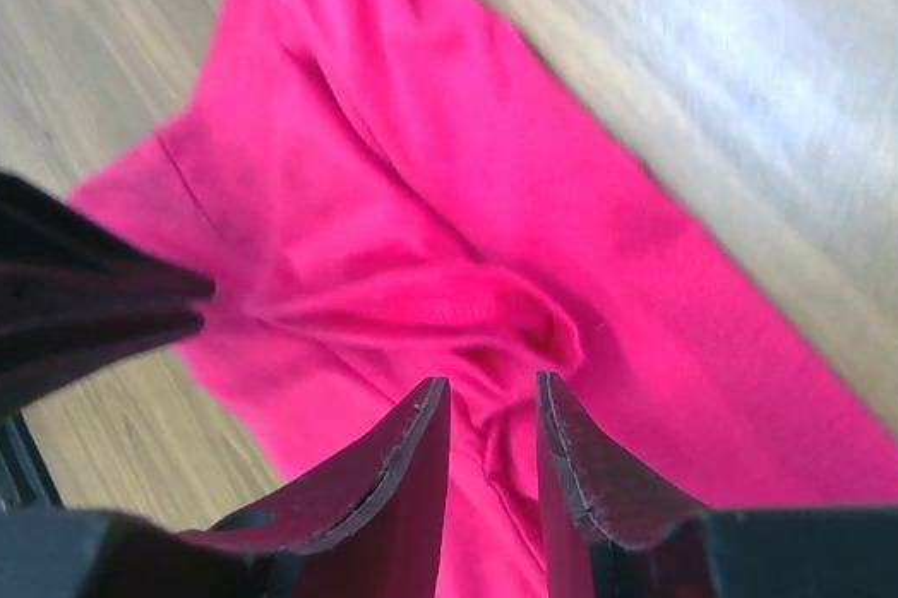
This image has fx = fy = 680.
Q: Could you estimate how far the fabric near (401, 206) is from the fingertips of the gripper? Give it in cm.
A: Approximately 10.2 cm.
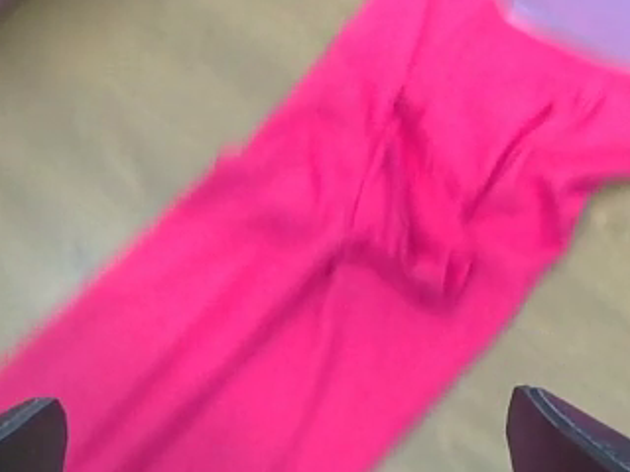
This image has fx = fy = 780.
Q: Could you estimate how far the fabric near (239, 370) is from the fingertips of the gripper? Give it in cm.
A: Approximately 30.7 cm.
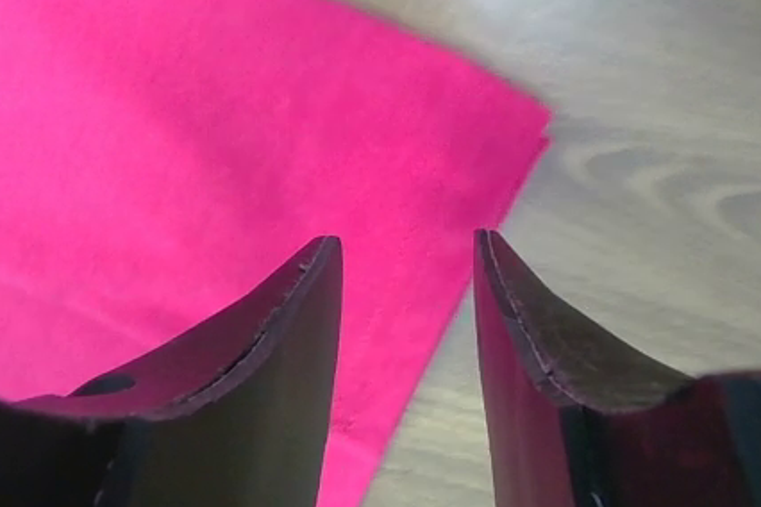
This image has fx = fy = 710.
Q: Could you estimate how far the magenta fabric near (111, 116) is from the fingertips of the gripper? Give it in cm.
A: Approximately 10.1 cm.
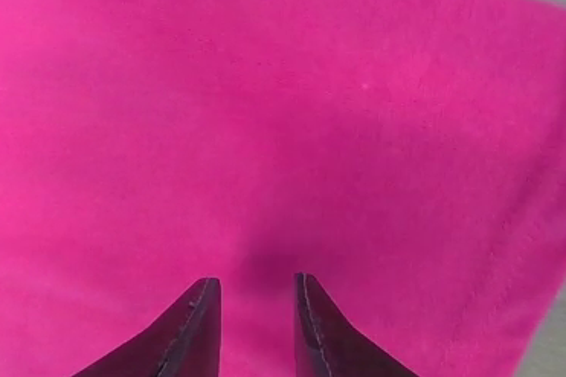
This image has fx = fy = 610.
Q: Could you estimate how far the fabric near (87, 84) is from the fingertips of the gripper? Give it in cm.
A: Approximately 6.9 cm.
